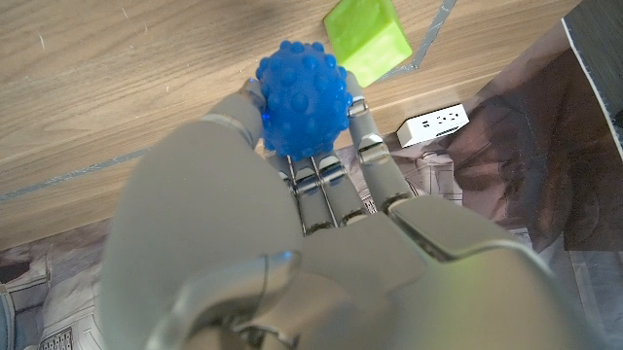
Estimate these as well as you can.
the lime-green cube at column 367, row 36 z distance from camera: 7.0 in
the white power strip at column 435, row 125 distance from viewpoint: 20.1 in
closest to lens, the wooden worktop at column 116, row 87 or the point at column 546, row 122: the wooden worktop at column 116, row 87
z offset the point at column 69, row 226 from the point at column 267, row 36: 14.4 in
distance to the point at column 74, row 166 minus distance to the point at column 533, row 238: -7.5 in
